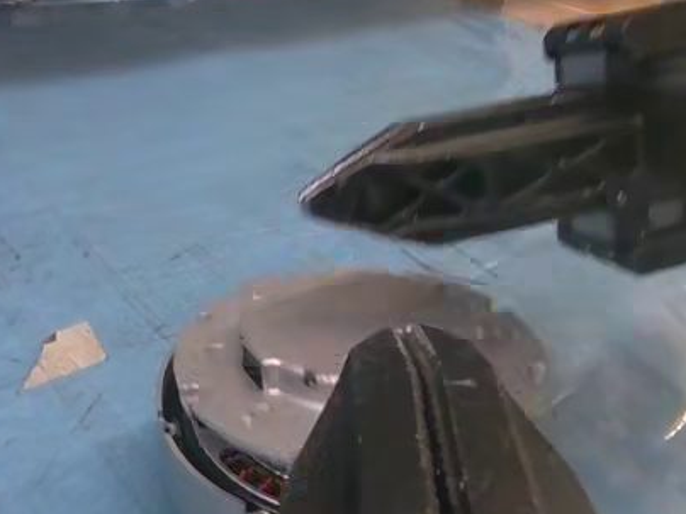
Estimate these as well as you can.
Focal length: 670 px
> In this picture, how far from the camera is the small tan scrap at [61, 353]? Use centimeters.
22.4 centimeters
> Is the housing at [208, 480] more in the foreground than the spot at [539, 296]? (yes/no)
yes
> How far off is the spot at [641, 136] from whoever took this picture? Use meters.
0.152 meters
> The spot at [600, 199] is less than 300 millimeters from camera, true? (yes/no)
yes
